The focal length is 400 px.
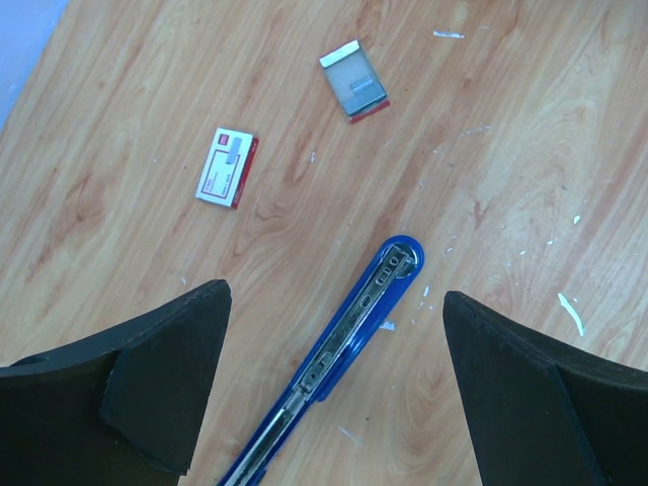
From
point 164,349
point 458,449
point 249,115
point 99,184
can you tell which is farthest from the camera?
point 99,184

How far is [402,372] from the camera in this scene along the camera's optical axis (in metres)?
0.316

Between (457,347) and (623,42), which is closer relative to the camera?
(457,347)

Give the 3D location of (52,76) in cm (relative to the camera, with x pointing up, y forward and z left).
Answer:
(18.9, 43.4, 30.9)

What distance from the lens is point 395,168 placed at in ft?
1.102

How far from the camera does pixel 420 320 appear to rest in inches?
12.48

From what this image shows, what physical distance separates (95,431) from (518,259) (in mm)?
301

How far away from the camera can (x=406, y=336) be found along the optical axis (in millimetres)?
318

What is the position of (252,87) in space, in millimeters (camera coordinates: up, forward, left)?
(152, 376, 74)

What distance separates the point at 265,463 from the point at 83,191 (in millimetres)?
322

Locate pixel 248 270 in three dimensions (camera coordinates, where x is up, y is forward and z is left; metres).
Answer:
(-0.022, 0.356, 0.073)

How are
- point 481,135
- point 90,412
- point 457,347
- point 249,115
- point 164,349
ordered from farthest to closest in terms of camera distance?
1. point 249,115
2. point 481,135
3. point 457,347
4. point 164,349
5. point 90,412

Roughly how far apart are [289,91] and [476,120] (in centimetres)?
16.9

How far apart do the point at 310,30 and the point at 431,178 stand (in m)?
0.184

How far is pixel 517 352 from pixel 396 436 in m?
0.253

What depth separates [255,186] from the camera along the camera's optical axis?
363 mm

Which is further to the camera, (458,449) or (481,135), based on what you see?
(481,135)

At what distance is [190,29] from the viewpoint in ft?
1.312

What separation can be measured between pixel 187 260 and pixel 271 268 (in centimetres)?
8.5

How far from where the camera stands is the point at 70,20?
0.437m

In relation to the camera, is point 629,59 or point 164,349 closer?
point 164,349

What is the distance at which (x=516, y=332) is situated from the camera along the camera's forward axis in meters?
0.100

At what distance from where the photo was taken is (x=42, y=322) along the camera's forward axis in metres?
0.400
